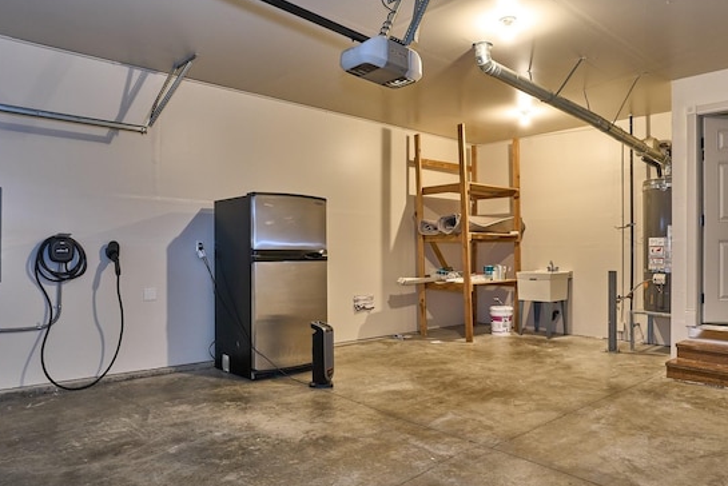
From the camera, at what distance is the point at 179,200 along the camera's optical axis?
4.87 metres

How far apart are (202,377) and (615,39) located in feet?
14.5

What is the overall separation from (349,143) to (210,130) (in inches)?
71.0

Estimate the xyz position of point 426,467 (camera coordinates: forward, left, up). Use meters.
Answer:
(2.67, -0.33, -1.17)

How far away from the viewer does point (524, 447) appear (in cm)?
293

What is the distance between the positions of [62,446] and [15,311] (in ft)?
5.00

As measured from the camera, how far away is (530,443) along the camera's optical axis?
2981mm

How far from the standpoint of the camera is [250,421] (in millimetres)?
3409

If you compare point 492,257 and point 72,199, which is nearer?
point 72,199

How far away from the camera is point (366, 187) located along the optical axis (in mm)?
6477

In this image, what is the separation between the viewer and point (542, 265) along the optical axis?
23.6 ft

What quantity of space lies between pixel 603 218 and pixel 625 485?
15.4ft

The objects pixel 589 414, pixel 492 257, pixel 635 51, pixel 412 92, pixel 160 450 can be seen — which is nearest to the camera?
pixel 160 450

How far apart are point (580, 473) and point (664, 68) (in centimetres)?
376

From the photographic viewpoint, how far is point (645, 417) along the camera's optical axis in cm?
345

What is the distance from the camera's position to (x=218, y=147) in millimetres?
5129

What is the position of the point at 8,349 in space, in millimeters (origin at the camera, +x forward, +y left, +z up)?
(3948, 2719, -813)

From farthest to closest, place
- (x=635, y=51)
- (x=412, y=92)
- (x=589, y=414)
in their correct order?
(x=412, y=92)
(x=635, y=51)
(x=589, y=414)

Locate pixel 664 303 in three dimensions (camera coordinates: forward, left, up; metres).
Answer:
(5.57, -3.25, -0.66)

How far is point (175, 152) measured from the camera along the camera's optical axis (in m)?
4.85

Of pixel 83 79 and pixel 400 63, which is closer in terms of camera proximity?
pixel 400 63

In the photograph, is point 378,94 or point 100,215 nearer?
point 100,215

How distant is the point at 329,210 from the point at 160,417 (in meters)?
3.17
